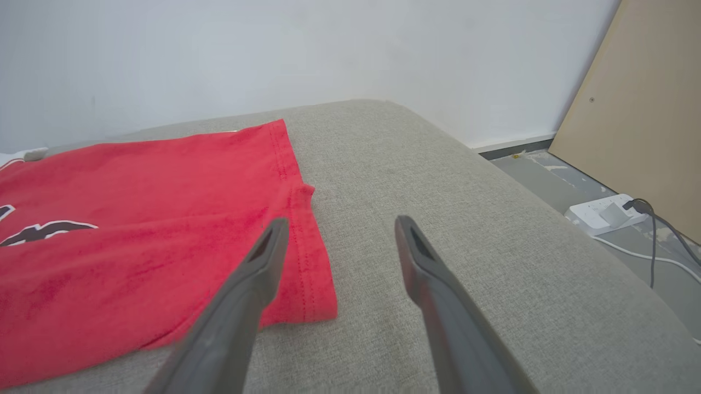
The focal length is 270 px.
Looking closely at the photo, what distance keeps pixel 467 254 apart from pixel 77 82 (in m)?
0.647

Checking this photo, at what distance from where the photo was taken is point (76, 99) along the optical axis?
1.469ft

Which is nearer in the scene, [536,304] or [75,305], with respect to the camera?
[75,305]

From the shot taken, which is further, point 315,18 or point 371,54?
point 371,54

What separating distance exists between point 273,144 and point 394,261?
17.5 cm

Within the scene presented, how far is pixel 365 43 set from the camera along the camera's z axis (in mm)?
561

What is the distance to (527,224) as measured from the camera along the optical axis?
0.717 feet

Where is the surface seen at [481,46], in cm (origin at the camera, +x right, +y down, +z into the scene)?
(32.7, -37.2, 65.3)

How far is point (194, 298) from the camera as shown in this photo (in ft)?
0.484

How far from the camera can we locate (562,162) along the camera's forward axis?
93.8 centimetres

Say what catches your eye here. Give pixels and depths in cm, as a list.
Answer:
- leaning wooden board (642,110): 68.5 cm
- white power strip (602,213): 67.2 cm

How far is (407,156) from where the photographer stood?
28.9cm

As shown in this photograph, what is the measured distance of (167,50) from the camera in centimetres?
45.4

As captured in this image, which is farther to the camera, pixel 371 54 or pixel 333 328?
pixel 371 54

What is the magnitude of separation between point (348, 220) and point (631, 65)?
0.981 m

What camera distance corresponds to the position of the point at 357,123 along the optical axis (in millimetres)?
351

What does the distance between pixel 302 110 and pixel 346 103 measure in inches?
3.06

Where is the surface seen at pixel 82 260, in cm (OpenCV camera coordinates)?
(-15.9, 3.8, 15.3)
